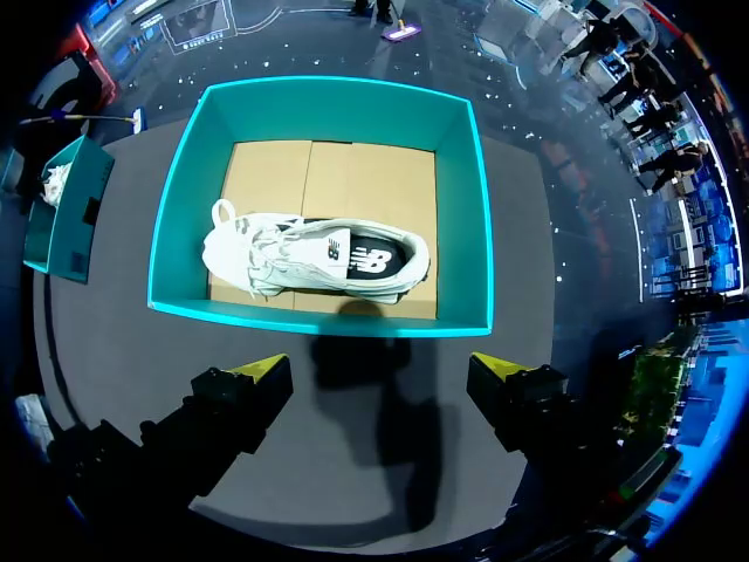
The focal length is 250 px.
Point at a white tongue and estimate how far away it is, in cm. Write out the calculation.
Location: (325, 248)
Endpoints: (289, 253), (349, 253)
Apparent size = 349 - 289 = 60 px
Actual size ≈ 6.3 cm
Distance from the camera = focal length * actual size / apparent size = 250 * 6.3 / 60 = 26.2 cm
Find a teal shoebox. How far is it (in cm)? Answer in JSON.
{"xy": [289, 108], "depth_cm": 28.2}
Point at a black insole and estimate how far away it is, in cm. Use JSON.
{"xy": [376, 258], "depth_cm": 30.5}
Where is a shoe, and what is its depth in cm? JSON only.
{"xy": [266, 254], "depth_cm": 24.5}
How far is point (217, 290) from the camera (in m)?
0.314
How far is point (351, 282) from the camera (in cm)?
25.0
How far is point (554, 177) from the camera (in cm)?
46.3
